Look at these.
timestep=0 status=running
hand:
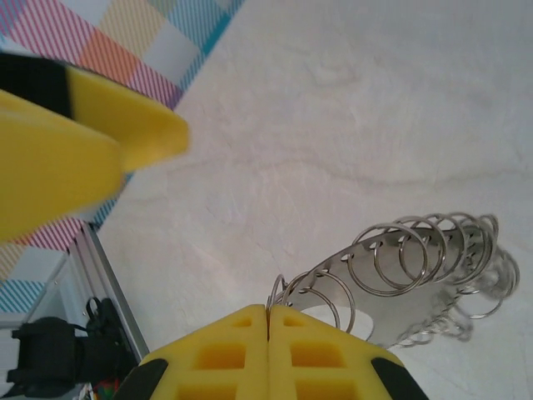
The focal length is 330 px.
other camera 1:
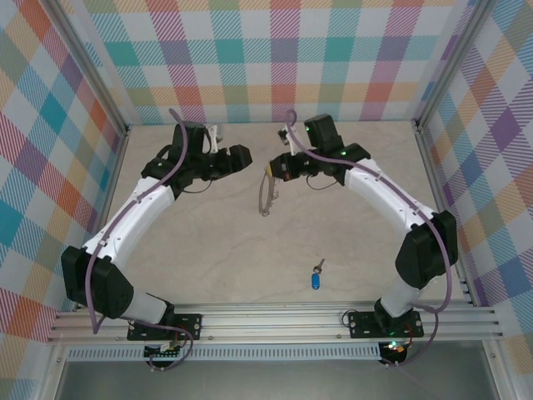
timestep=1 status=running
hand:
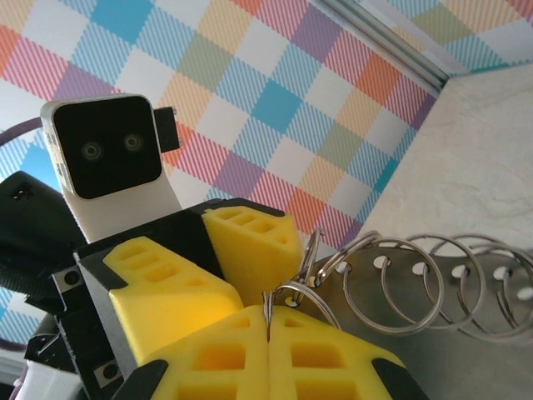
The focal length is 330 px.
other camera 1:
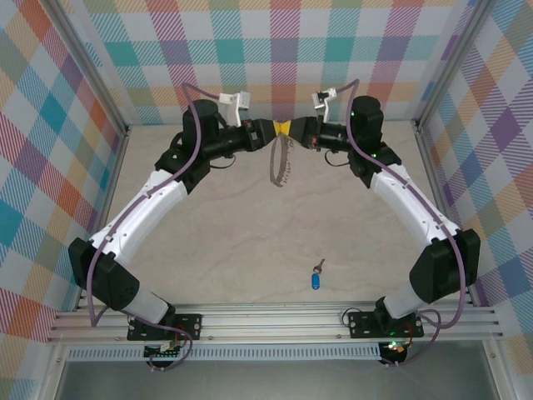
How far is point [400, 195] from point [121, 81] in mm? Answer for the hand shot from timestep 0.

about 529 millimeters

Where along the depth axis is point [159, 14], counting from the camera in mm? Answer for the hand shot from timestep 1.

about 629 millimeters

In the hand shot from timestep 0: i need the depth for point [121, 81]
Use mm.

about 598 millimeters

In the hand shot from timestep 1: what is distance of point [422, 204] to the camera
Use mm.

about 609 millimeters

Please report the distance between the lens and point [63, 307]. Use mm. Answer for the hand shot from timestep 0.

about 646 millimeters

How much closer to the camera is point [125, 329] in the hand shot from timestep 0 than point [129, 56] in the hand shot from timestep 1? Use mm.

127 millimeters

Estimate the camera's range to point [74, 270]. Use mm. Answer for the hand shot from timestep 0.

about 662 millimeters

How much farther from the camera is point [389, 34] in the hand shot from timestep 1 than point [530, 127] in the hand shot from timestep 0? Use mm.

424 millimeters

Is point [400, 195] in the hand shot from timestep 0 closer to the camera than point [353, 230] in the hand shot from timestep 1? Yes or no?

yes

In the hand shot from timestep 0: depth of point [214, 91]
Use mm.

about 561 millimeters

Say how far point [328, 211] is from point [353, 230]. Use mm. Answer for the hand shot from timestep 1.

about 88 millimeters

